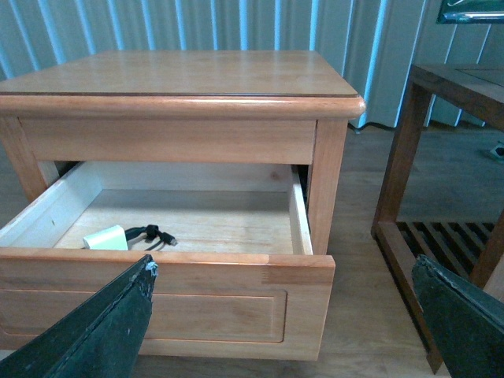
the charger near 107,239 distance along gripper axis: 23.6 centimeters.
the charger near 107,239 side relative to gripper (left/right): Left.
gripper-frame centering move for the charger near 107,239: Left: 19.2 centimeters, down: 17.8 centimeters.
